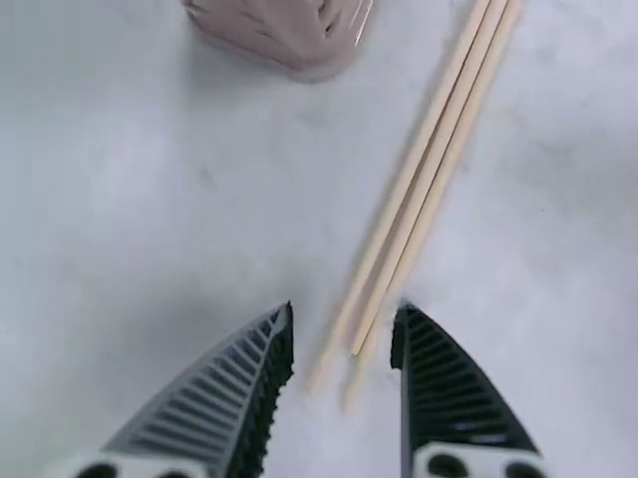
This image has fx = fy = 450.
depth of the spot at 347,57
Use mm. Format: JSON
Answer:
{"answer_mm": 167}
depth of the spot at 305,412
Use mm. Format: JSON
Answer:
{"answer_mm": 189}
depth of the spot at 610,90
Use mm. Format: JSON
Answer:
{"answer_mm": 156}
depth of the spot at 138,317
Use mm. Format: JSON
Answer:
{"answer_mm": 195}
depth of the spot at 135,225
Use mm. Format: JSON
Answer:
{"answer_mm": 190}
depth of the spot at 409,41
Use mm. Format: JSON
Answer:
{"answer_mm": 164}
